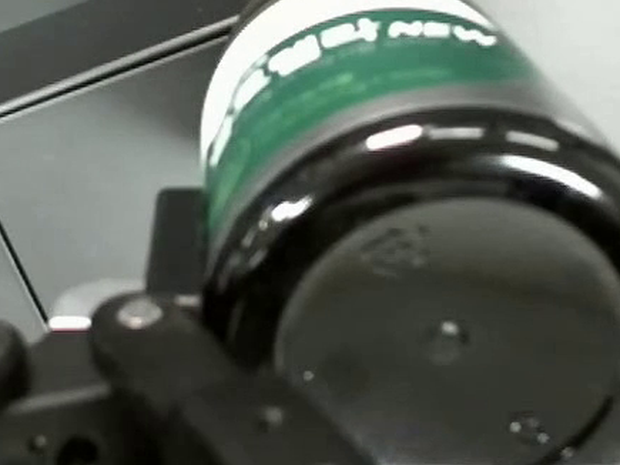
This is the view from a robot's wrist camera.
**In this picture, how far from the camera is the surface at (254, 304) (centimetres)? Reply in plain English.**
Measured from the camera, the surface at (254, 304) is 13.7 cm away.

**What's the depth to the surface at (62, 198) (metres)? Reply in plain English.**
Along the camera's viewing axis, the surface at (62, 198) is 0.251 m out.

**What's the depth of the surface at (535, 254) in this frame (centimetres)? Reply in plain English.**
The z-distance from the camera to the surface at (535, 254) is 13.7 cm.

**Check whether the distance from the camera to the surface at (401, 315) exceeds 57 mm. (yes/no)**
yes

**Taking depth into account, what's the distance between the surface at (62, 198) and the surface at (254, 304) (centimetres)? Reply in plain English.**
The segment joining the surface at (62, 198) and the surface at (254, 304) has a length of 12.7 cm.

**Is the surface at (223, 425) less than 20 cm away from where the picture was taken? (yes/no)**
yes

